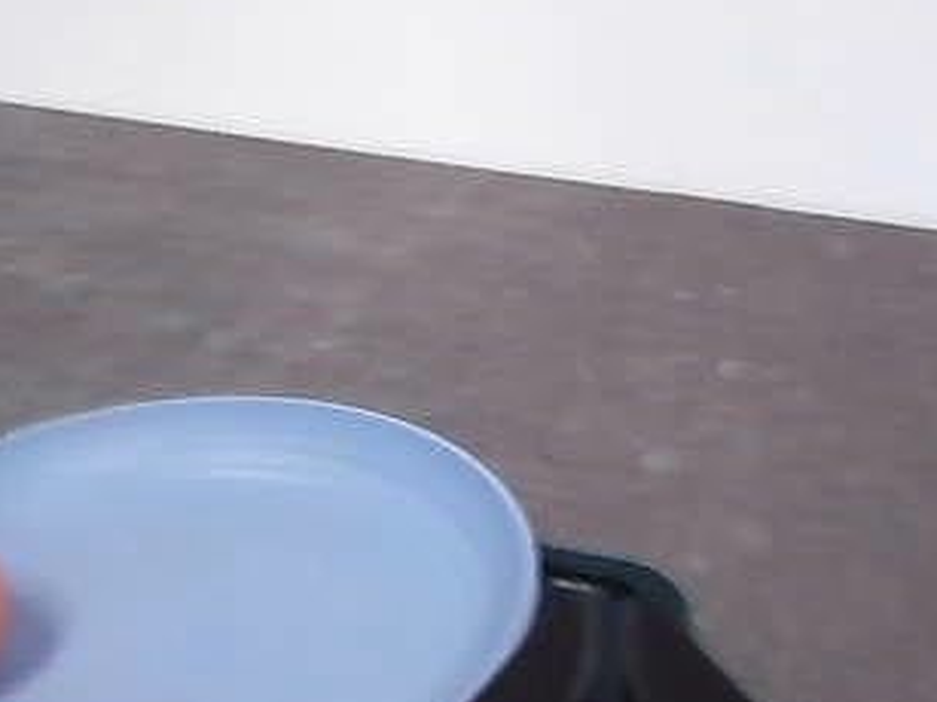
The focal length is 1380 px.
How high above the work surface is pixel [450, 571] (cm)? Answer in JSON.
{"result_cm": 1.8}
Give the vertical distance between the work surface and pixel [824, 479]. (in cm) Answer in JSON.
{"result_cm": 0.0}
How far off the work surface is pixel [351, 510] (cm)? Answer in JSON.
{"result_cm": 1.6}
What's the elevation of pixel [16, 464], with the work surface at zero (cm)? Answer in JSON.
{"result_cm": 2.4}
